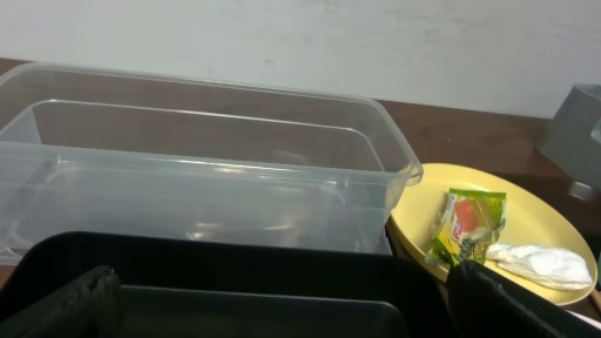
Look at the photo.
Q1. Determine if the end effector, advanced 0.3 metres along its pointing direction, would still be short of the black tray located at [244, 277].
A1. No

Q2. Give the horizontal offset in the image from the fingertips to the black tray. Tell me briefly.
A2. Close to 0.027 metres to the left.

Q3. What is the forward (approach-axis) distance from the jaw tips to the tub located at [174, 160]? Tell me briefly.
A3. Something like 0.137 metres.

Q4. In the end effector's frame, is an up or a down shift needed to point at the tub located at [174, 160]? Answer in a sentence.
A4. Shift down.

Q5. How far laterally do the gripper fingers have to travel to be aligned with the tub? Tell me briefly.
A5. Probably 0.066 metres to the left.

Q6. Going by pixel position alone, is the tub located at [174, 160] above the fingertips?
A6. Yes.

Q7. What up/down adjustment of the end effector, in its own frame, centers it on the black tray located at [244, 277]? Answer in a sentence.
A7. Move 0.131 metres down.

